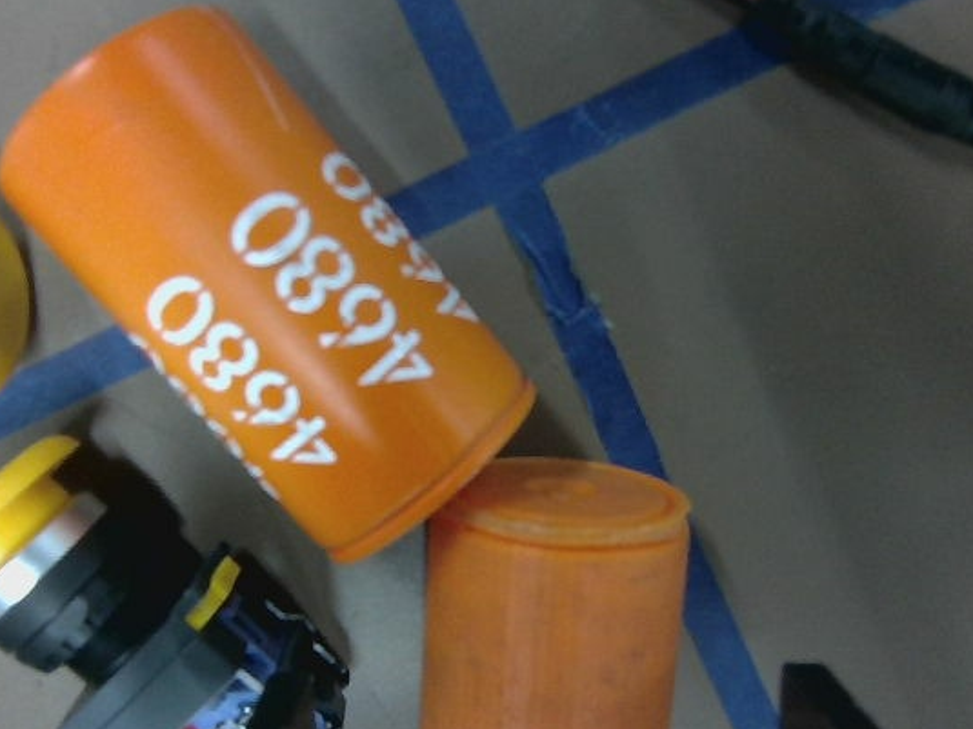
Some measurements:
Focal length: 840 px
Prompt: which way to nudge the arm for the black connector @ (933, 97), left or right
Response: right

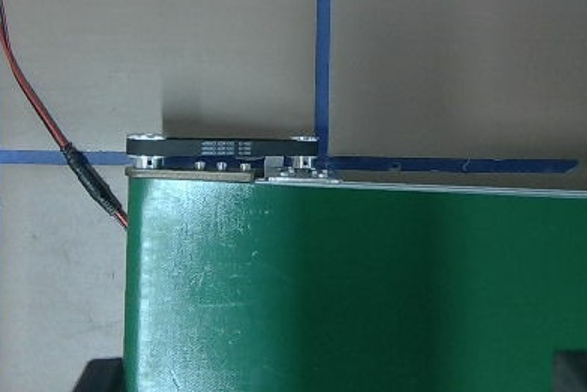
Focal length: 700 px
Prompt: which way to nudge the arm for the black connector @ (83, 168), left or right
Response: left

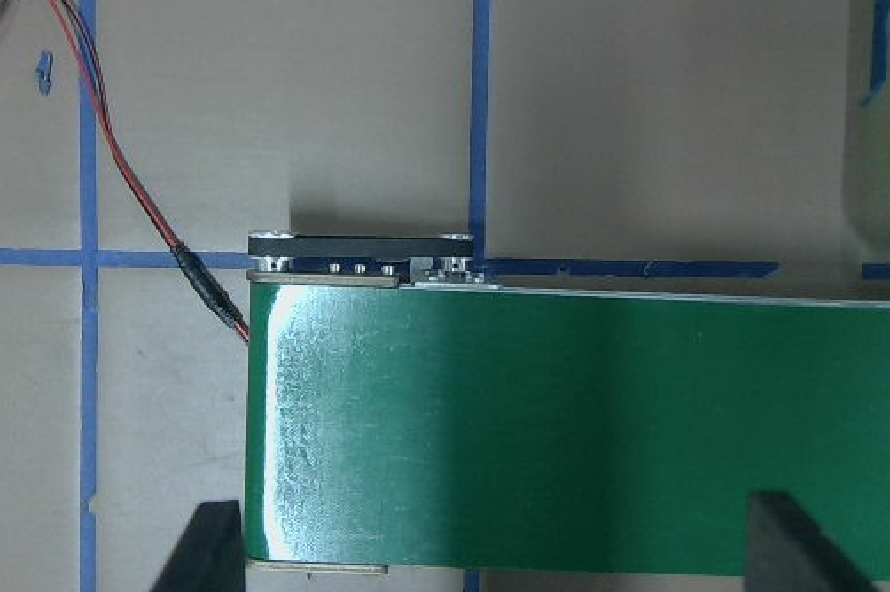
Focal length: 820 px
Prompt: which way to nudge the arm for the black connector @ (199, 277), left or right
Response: left

